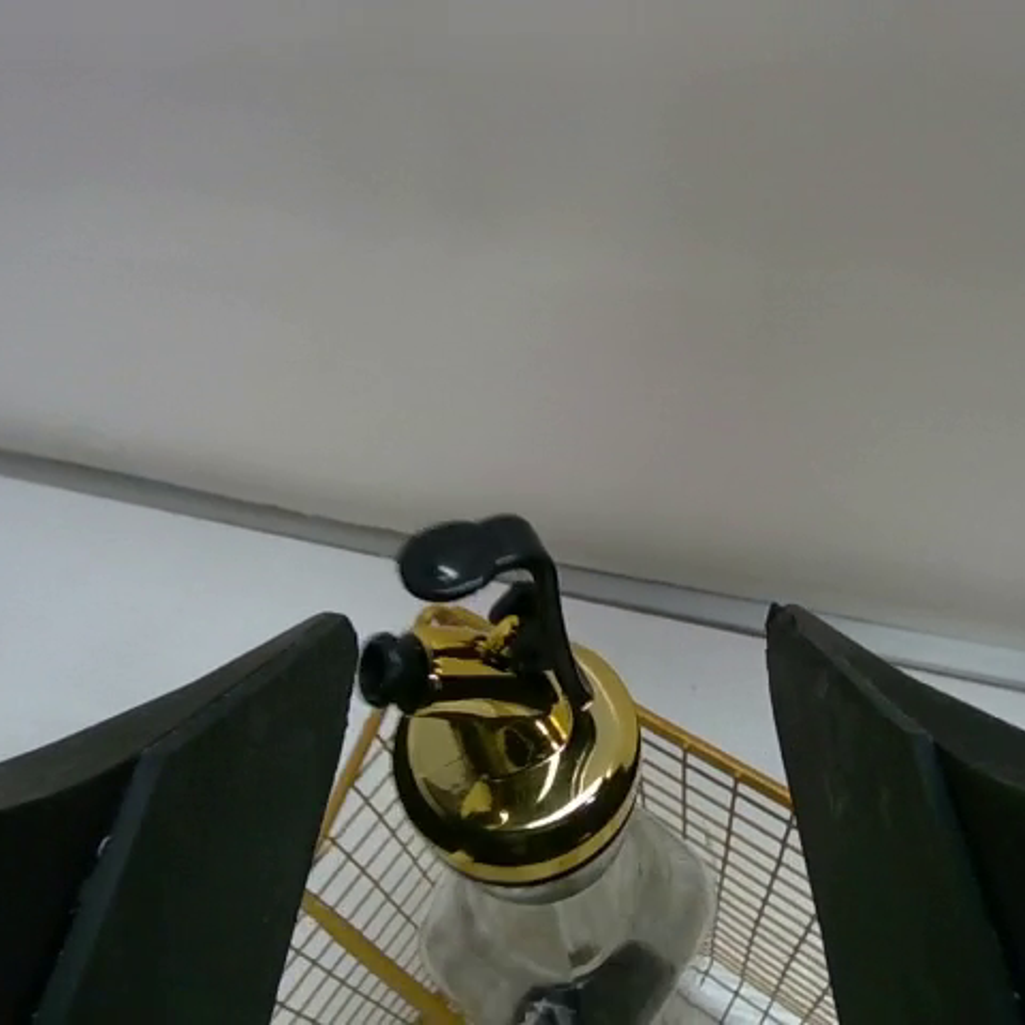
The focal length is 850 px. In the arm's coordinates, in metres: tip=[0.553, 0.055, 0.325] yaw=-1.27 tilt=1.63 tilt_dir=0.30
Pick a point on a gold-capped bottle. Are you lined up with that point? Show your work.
Gold-capped bottle: at (517, 769)
Going straight down, the gripper lands at: (631, 1022)
Offset right in the image ≈ -0.003 m
Offset up in the image ≈ -0.037 m (as if seen from straight overhead; perspective puts the point's pixel above the landing spot)
Image right, in the arm's axes = (cos(yaw), sin(yaw)) = (cos(-1.27), sin(-1.27)) = (0.296, -0.955)
Image up, in the arm's axes = (-sin(yaw), cos(yaw)) = (0.955, 0.296)
Move = offset right × image right + offset up × image up = -0.003 × (0.296, -0.955) + (-0.037) × (0.955, 0.296) = (-0.036, -0.008) m
Goal = tip + move = (0.553, 0.055) + (-0.036, -0.008) = (0.517, 0.047) m
Distance to move = √((-0.036)² + (-0.008)²) = 0.037 m
Lined up (within 0.02 m)? 0.037 ≥ 0.02, so no
